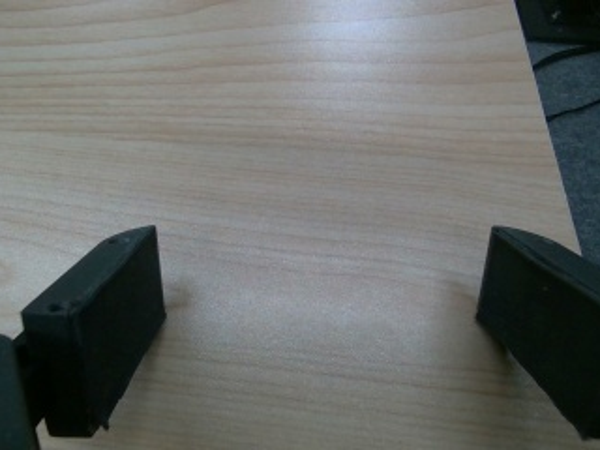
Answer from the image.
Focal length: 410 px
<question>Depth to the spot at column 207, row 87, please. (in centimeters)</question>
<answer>Approximately 13.9 centimeters</answer>
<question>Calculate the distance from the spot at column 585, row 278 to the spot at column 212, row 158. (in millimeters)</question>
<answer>Approximately 97 millimeters</answer>
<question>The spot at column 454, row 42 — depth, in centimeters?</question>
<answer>Approximately 15.2 centimeters</answer>
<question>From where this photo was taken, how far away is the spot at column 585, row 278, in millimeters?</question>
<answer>Approximately 66 millimeters</answer>
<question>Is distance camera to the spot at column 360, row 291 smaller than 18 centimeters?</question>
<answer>Yes</answer>
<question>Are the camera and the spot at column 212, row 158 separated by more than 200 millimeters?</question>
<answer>No</answer>
